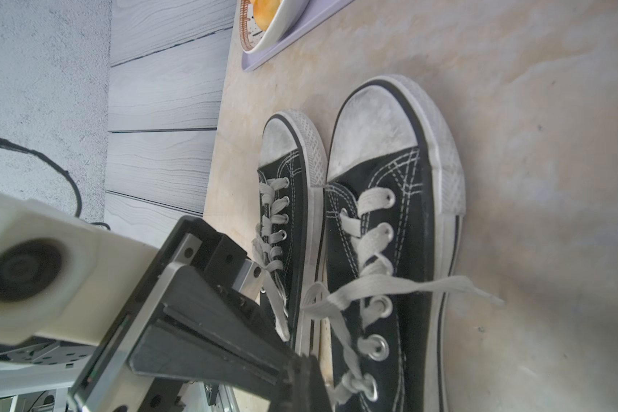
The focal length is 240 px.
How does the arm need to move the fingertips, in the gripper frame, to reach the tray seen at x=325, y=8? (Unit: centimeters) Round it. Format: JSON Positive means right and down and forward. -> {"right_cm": 2, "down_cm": -15, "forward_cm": 23}
